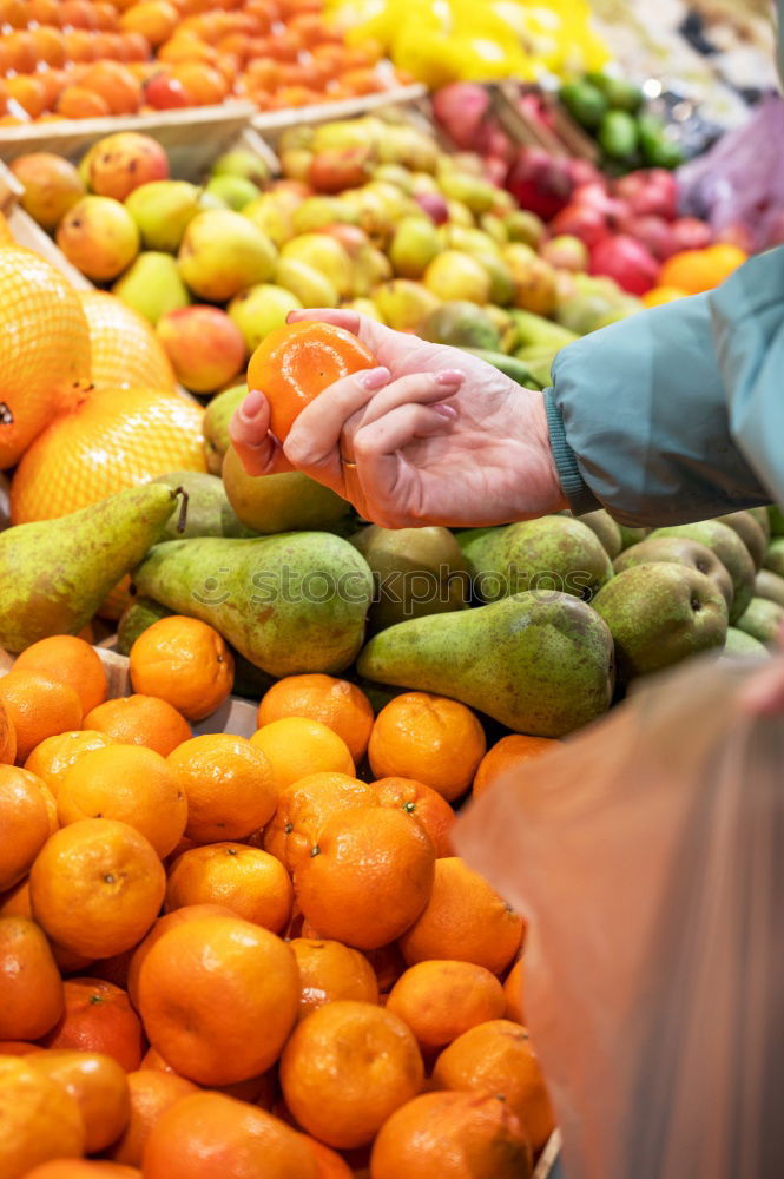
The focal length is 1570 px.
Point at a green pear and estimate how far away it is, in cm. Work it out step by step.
Pixel: (506, 660)
Edge pixels: (364, 651), (612, 670)
Apparent size = √((612 − 364)² + (670 − 651)²) = 249 px
Actual size ≈ 13.4 cm
Distance from the camera = focal length × actual size ÷ apparent size = 1570 × 13.4 ÷ 249 = 84.5 cm
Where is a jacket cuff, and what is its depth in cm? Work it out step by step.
Pixel: (567, 461)
Edge pixels: (545, 389), (584, 514)
Apparent size = √((584 − 545)² + (514 − 389)²) = 131 px
Actual size ≈ 6.7 cm
Distance from the camera = focal length × actual size ÷ apparent size = 1570 × 6.7 ÷ 131 = 80.3 cm
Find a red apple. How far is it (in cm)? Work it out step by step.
Pixel: (202, 347)
Edge pixels: (173, 311), (230, 380)
Apparent size = √((230 − 173)² + (380 − 311)²) = 89 px
Actual size ≈ 6.6 cm
Distance from the camera = focal length × actual size ÷ apparent size = 1570 × 6.6 ÷ 89 = 116.4 cm
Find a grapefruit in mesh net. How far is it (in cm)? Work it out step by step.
Pixel: (105, 449)
Edge pixels: (11, 494), (202, 409)
Apparent size = √((202 − 11)² + (494 − 409)²) = 209 px
Actual size ≈ 13.3 cm
Distance from the camera = focal length × actual size ÷ apparent size = 1570 × 13.3 ÷ 209 = 99.9 cm
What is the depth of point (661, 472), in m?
0.769
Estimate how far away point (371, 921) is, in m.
0.719
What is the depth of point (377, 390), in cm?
79.5
